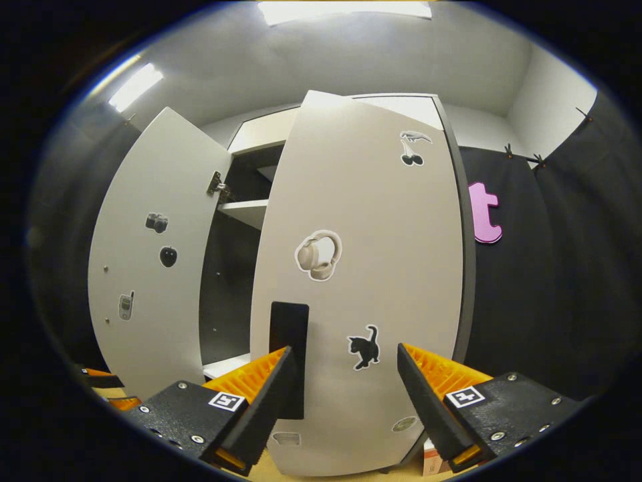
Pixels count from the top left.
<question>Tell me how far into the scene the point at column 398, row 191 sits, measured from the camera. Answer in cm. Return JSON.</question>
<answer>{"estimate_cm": 25.3}</answer>
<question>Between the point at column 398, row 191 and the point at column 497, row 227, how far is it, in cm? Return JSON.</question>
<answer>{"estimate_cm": 64.6}</answer>
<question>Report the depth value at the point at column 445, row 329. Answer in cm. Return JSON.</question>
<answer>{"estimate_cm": 21.3}</answer>
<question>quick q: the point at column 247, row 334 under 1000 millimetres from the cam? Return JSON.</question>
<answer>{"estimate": true}</answer>
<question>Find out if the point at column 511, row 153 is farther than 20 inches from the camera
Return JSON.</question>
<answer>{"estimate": true}</answer>
